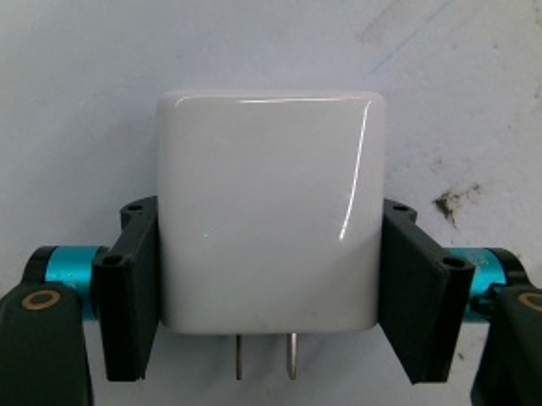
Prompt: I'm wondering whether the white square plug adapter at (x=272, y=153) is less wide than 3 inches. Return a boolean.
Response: true

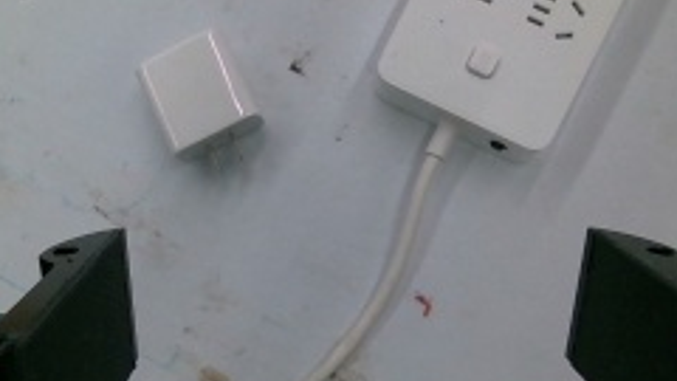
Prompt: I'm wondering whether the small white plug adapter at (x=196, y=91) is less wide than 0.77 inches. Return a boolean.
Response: false

